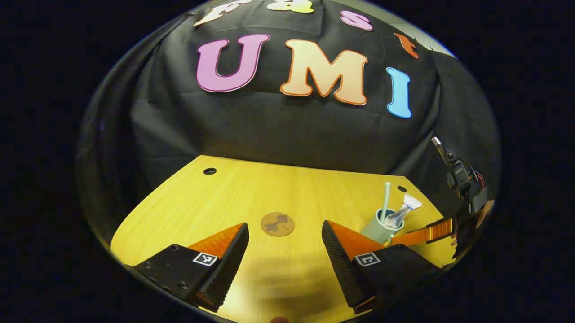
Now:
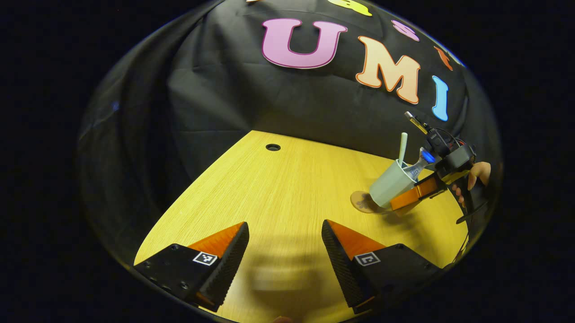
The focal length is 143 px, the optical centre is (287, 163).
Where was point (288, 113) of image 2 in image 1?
[223, 137]
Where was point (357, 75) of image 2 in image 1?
[282, 86]
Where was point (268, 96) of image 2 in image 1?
[205, 122]
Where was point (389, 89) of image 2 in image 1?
[323, 93]
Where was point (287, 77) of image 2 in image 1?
[217, 102]
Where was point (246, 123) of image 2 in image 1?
[194, 148]
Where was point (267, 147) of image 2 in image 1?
[204, 171]
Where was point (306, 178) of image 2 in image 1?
[224, 200]
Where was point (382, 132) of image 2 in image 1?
[326, 142]
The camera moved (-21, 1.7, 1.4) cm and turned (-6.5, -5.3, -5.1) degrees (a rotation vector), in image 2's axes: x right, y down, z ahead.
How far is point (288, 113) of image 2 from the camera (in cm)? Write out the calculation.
In image 1: (223, 137)
Lens distortion: too large to triangulate
Depth ≈ 55.6 cm
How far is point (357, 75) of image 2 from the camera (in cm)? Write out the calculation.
In image 1: (282, 86)
Lens distortion: too large to triangulate
Depth ≈ 41.2 cm
